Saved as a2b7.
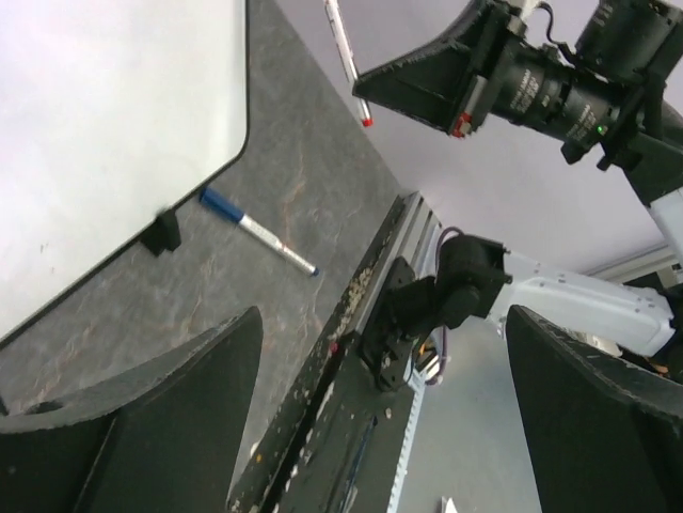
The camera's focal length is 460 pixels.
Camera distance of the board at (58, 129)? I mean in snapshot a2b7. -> About 23.6 centimeters
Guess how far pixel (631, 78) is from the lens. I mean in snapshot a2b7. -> About 31.7 centimeters
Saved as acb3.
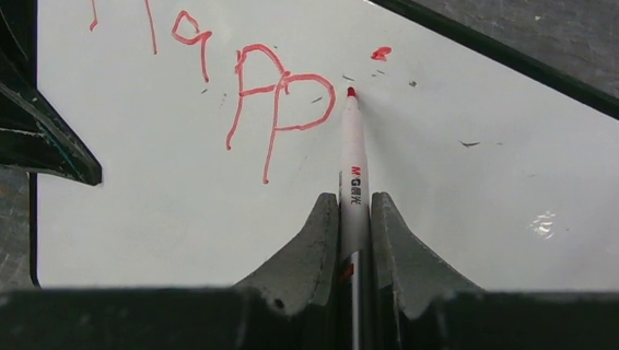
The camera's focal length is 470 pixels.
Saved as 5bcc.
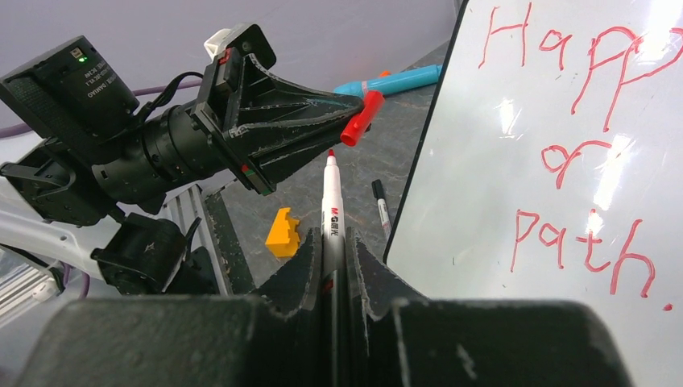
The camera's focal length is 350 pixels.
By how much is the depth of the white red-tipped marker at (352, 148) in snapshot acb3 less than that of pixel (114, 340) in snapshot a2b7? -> 14.8 centimeters
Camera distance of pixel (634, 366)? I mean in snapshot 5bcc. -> About 20.5 centimeters
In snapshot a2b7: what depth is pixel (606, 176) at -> About 69.2 centimeters
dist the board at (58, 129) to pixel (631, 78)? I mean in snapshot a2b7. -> About 36.4 centimeters
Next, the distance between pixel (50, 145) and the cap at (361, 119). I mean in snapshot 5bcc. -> About 22.6 centimeters
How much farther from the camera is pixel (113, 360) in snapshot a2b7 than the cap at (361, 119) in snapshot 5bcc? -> 9.3 centimeters
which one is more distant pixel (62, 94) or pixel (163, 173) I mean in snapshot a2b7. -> Pixel (163, 173)
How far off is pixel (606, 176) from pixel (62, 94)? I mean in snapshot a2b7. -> About 71.8 centimeters
